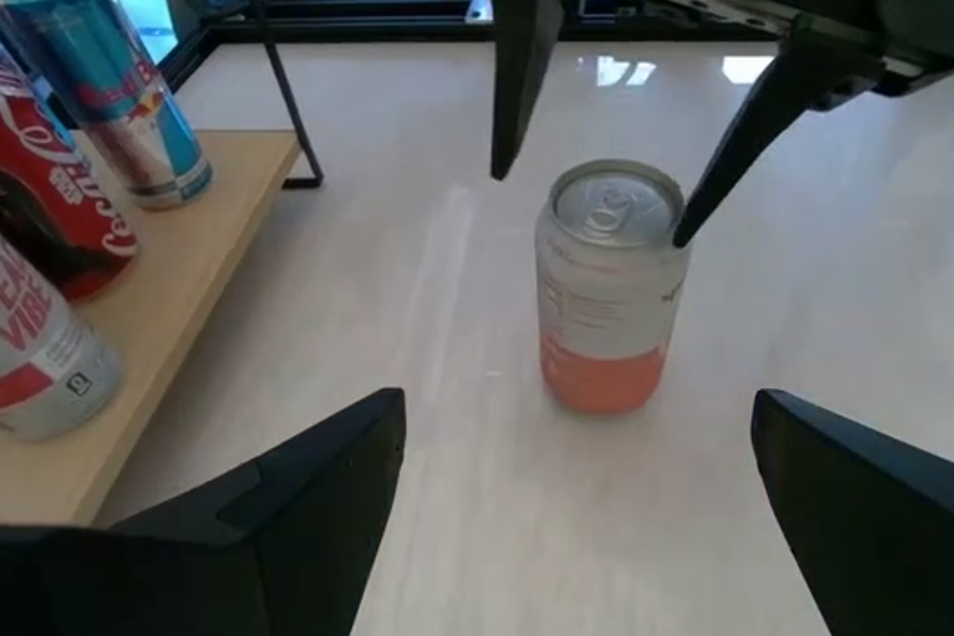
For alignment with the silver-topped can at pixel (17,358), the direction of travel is left.
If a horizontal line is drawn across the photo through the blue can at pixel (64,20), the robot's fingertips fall below it.
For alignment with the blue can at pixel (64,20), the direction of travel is left.
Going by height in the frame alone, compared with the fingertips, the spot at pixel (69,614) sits lower.
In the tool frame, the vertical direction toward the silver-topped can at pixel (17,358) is down.
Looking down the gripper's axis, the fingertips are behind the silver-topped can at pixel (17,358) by 11.6 cm.
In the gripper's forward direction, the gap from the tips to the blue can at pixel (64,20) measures 21.9 cm.
